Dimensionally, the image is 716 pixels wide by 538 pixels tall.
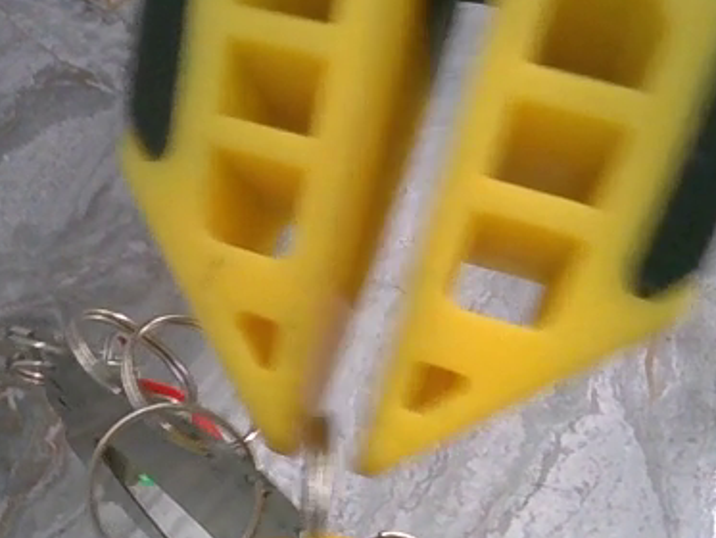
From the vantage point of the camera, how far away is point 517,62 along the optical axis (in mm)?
71

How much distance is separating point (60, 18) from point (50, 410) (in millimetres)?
239

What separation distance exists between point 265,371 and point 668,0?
5.2 centimetres

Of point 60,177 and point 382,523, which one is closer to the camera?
point 382,523

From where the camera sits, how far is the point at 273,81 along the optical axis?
0.081 meters

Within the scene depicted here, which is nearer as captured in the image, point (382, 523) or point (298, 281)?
point (298, 281)

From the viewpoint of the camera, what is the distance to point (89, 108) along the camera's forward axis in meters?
0.357

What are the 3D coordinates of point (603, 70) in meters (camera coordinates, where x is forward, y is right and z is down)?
(0.081, 0.025, -0.020)

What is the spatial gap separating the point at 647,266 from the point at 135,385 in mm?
219

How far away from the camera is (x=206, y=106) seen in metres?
0.077

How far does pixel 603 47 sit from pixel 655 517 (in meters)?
0.203

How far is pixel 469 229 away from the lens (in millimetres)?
75

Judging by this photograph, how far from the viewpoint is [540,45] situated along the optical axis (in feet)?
0.248

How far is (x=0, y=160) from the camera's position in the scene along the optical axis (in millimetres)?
337

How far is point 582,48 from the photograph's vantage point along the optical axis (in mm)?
80

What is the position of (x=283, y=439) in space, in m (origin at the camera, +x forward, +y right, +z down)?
(0.084, -0.009, 0.019)

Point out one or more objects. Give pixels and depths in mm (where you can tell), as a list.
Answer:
- keyring (317, 485)
- keys (181, 494): 240 mm

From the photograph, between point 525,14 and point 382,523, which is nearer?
point 525,14
